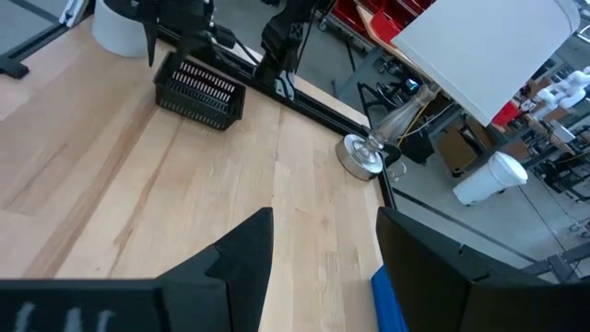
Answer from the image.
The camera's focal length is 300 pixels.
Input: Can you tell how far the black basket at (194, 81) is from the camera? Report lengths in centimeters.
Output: It's roughly 58.1 cm from the lens.
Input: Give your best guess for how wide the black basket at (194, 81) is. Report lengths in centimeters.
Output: It's about 15.5 cm across.
